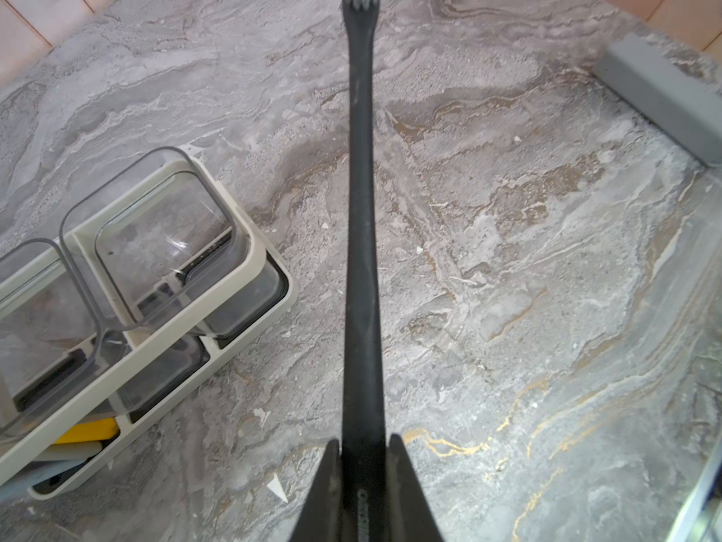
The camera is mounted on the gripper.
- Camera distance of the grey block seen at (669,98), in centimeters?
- The grey block seen at (669,98) sits about 26.8cm away.
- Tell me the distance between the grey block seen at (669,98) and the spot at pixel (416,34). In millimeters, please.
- Around 240mm.
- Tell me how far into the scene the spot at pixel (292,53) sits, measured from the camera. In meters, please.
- That's 0.324m.
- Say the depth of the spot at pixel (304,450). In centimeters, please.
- Maybe 22.4cm.
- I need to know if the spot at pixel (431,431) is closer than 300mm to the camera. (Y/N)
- Y
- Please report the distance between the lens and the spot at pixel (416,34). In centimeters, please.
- The spot at pixel (416,34) sits about 32.6cm away.
